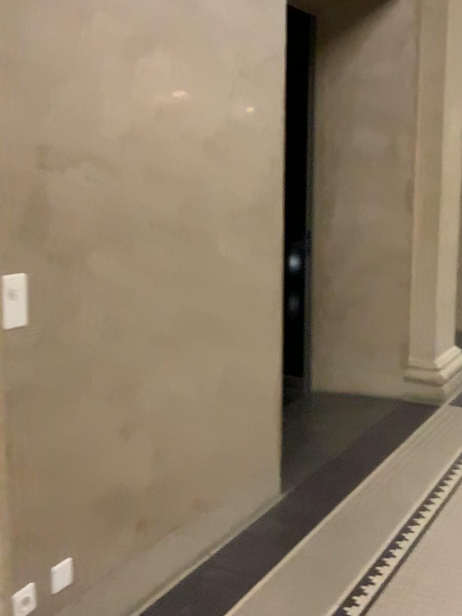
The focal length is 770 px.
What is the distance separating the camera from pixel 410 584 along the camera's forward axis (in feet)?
9.33

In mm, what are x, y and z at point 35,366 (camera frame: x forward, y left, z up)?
(2194, 549, -163)

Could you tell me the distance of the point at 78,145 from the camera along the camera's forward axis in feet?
7.41

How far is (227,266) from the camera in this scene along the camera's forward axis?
3.08 meters

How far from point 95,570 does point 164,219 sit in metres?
1.17

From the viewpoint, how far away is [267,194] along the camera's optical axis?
10.8 ft

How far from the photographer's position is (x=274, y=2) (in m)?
3.19

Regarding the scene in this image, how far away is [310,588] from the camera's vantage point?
2821mm

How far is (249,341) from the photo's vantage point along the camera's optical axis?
10.8 ft

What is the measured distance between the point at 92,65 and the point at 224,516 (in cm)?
191

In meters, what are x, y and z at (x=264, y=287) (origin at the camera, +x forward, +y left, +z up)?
(3.35, -0.14, 0.09)

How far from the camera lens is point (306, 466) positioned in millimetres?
3952

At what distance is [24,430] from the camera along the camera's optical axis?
2.19 meters

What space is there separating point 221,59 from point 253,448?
1.67 metres

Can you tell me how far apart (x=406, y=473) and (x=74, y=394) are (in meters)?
2.10

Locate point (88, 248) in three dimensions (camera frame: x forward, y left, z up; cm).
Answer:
(235, 43, 18)
